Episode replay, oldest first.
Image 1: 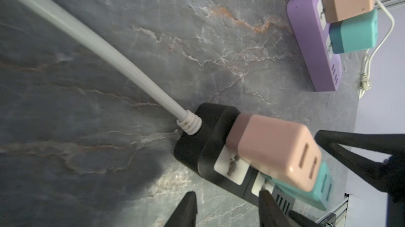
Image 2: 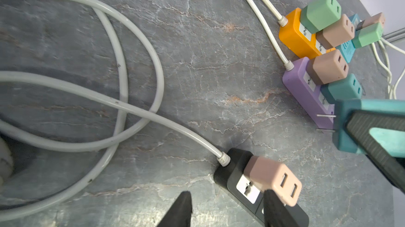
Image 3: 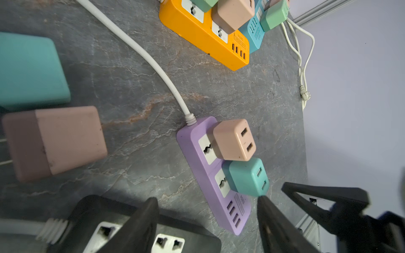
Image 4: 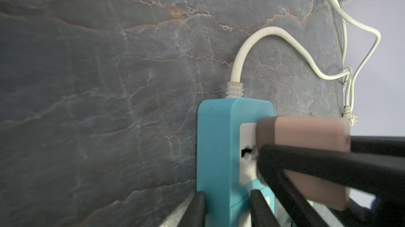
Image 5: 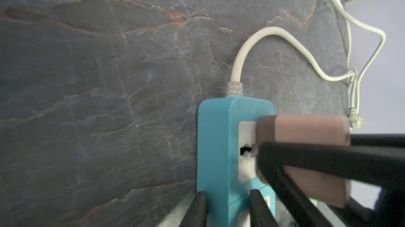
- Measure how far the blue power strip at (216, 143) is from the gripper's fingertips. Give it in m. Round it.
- approximately 0.03 meters
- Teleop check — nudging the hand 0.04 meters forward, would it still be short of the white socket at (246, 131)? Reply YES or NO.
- NO
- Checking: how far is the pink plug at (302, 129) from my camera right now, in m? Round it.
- approximately 0.08 meters
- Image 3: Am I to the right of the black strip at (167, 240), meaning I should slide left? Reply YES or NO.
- YES
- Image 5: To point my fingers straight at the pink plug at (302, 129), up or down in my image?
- up
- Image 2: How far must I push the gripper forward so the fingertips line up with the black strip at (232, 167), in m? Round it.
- approximately 0.07 meters
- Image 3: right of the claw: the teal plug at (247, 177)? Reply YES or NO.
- YES
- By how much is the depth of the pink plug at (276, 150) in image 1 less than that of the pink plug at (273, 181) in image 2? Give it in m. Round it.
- 0.07 meters
